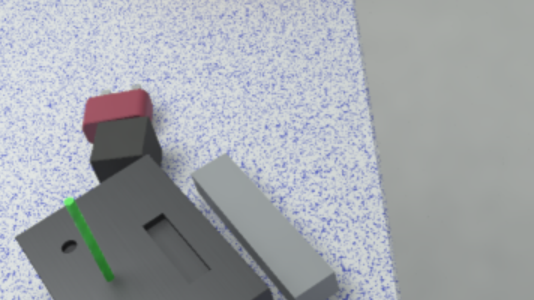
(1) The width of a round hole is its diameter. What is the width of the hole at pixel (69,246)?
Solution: 0.4 inches.
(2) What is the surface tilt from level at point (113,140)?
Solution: 0 degrees.
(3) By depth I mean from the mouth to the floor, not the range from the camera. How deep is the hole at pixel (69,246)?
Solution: 0.2 inches.
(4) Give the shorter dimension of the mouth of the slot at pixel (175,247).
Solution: 0.5 inches.
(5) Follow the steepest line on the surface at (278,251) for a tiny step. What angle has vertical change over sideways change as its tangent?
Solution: 0 degrees.
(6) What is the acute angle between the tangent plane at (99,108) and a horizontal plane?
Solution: 0 degrees.
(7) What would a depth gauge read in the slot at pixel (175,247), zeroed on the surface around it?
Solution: 0.2 inches.
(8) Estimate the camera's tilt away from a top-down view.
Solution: 45 degrees.
